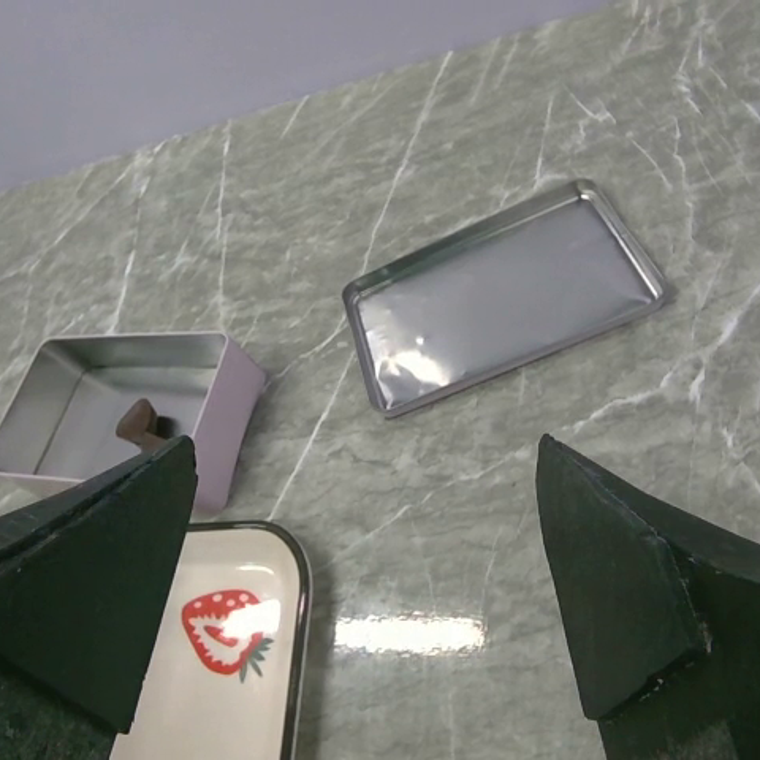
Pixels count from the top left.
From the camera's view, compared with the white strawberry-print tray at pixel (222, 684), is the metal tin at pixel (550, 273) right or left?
right

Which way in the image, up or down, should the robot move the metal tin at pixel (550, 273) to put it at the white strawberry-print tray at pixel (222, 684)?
down

